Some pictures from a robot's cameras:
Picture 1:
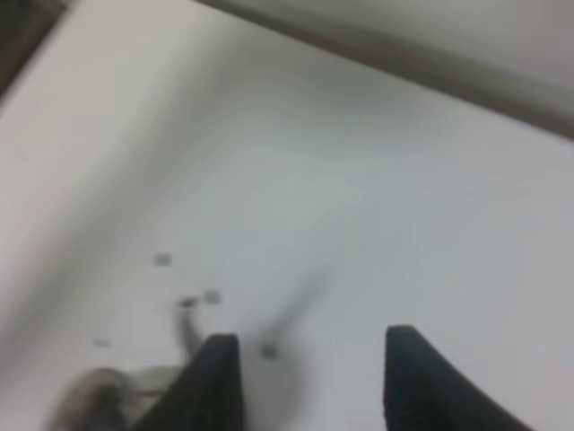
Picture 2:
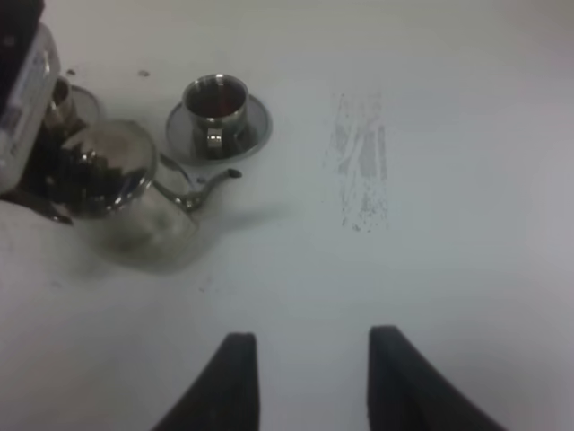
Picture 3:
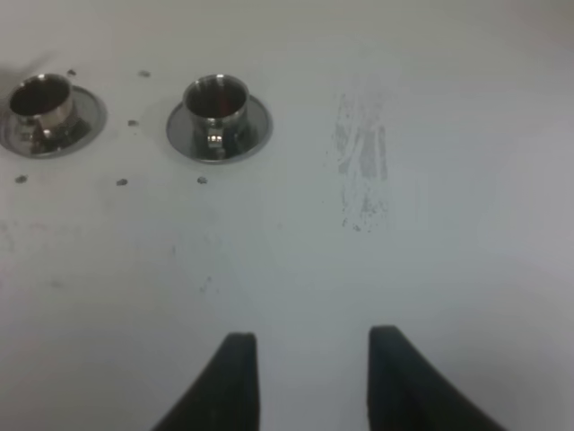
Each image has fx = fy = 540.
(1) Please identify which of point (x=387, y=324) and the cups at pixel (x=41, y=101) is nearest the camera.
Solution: point (x=387, y=324)
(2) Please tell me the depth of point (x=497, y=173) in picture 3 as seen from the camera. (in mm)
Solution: 466
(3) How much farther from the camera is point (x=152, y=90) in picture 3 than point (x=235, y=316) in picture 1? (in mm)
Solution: 172
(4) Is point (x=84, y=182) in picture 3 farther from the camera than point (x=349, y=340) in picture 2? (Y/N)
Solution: Y
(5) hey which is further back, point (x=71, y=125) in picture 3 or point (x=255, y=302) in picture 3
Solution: point (x=71, y=125) in picture 3
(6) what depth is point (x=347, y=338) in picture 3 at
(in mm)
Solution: 377
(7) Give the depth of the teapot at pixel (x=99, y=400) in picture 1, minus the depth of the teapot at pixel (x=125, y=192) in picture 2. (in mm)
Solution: 83
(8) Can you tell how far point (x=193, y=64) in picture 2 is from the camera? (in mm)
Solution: 571
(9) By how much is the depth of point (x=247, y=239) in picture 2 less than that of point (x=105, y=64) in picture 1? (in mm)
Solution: 157
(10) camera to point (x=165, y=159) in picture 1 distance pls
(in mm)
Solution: 470
